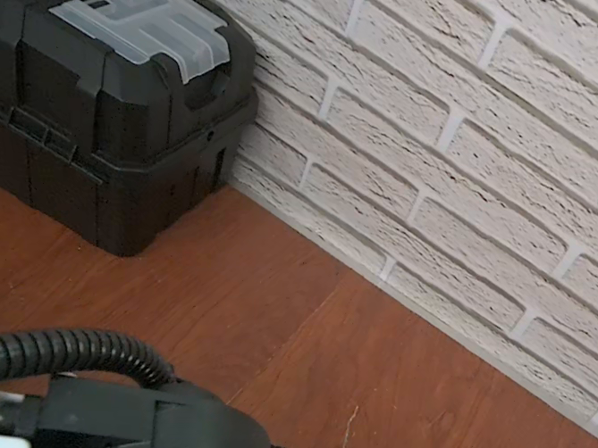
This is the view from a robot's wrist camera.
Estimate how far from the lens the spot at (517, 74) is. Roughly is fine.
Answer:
Approx. 56cm
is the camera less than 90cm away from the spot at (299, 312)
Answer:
Yes
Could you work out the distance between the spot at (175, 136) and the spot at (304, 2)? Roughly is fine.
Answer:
Approx. 19cm
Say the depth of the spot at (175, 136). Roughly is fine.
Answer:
Approx. 60cm
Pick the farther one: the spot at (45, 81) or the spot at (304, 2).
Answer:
The spot at (304, 2)
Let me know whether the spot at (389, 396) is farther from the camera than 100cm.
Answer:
No
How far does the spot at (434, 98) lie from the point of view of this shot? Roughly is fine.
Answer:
Approx. 62cm
